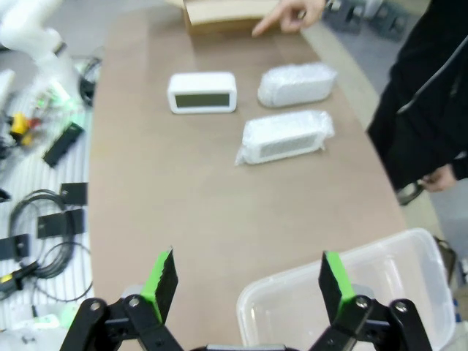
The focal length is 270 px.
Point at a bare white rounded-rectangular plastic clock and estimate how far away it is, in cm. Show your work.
Location: (194, 91)
Opposite edges: (167, 93), (236, 92)
Size in the image = sqrt((236 - 167)^2 + (93 - 92)^2) = 69 px
Real size: about 13.3 cm
Distance from the camera = focal length * real size / size in the image = 270 * 13.3 / 69 = 52.0 cm
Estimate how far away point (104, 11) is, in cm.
219.6
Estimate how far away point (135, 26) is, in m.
0.703
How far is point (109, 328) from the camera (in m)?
0.085
